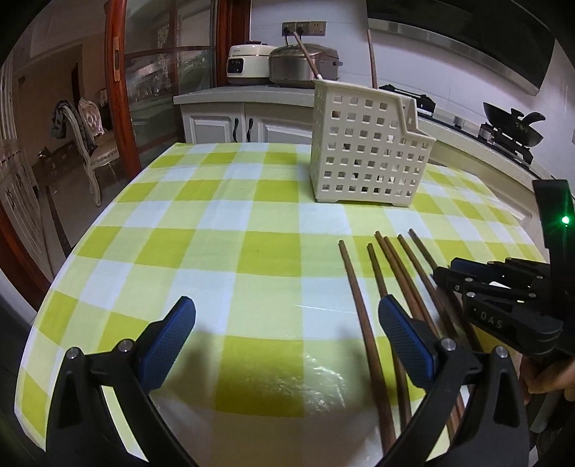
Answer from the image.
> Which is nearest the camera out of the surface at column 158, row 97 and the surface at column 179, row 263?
The surface at column 179, row 263
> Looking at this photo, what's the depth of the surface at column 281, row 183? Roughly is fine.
31 centimetres
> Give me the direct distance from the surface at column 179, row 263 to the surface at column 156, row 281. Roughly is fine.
3 centimetres
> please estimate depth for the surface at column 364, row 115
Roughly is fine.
20 centimetres
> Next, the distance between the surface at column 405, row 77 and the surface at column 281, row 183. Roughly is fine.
102 centimetres
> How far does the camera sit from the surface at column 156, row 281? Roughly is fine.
18 centimetres
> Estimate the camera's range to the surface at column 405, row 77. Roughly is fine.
78 centimetres
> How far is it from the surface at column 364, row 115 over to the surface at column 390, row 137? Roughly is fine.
4 centimetres
